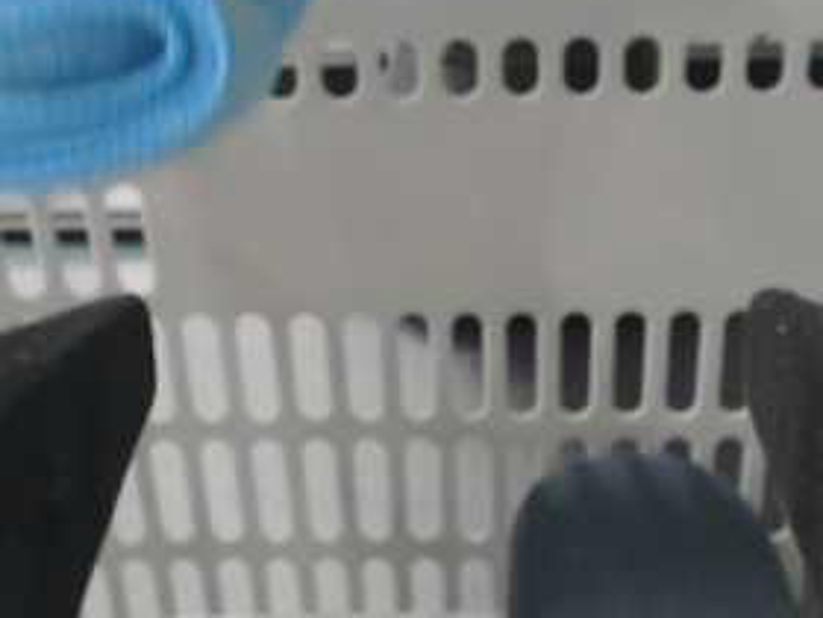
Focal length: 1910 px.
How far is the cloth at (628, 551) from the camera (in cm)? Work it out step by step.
Physical size ≈ 5.3 cm
Edges: (511, 569), (764, 532)
Apparent size = √((764 − 511)² + (569 − 532)²) = 256 px
Distance = focal length × physical size ÷ apparent size = 1910 × 5.3 ÷ 256 = 39.5 cm
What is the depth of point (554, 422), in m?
0.45
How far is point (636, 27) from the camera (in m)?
0.42
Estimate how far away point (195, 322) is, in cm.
45.6
